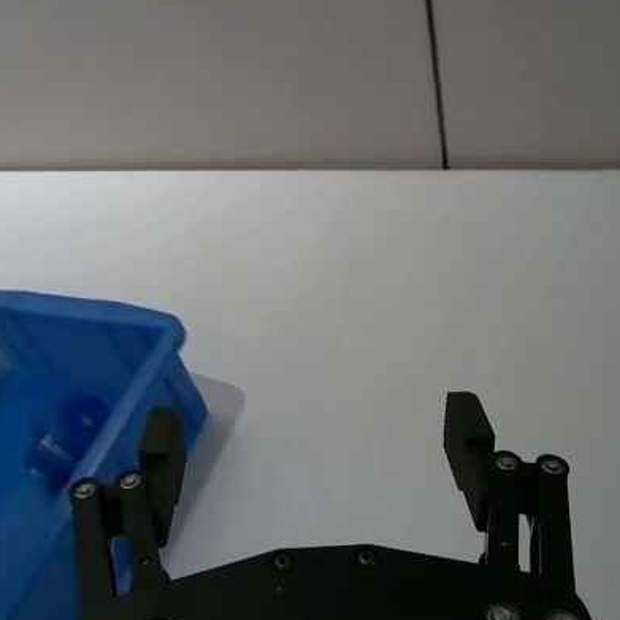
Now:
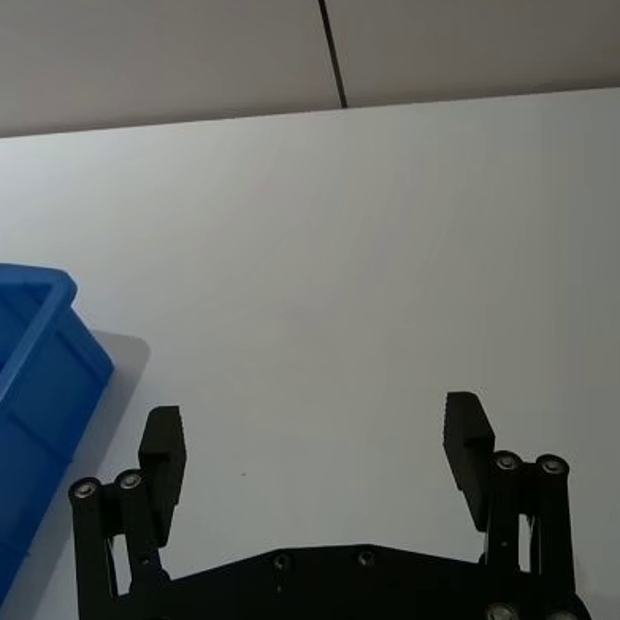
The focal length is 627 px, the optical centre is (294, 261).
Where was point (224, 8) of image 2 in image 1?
[339, 66]
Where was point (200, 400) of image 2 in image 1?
[295, 457]
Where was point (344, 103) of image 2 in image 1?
[446, 163]
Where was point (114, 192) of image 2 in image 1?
[214, 235]
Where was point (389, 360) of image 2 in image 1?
hidden
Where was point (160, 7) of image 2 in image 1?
[277, 60]
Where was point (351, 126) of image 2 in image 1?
[457, 188]
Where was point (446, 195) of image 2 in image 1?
[556, 269]
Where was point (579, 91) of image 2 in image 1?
out of view
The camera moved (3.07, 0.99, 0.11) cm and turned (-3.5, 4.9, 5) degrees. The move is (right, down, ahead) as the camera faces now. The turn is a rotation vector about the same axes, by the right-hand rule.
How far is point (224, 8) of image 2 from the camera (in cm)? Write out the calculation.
Same point in image 1: (339, 66)
Lens distortion: small
Without the rotation = (339, 66) rotated by (3.5, -4.9, -5) degrees = (267, 23)
Parallax in x = 267 − 224 = 43 px
Pixels from centre = 267 − 294 = -27 px
Depth = (focal length × move right − pixels from centre × move ahead) / parallax = (627 × 3.07 − (-27) × 0.11) / 43 = (1924.89 − (-2.97)) / 43 = 1927.86 / 43 = 44.8 cm
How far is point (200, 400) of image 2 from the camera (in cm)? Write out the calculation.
Same point in image 1: (295, 457)
Lens distortion: small
Without the rotation = (295, 457) rotated by (3.5, -4.9, -5) degrees = (257, 418)
Parallax in x = 257 − 200 = 57 px
Pixels from centre = 257 − 294 = -37 px
Depth = (focal length × move right − pixels from centre × move ahead) / parallax = (627 × 3.07 − (-37) × 0.11) / 57 = (1924.89 − (-4.07)) / 57 = 1928.96 / 57 = 33.8 cm
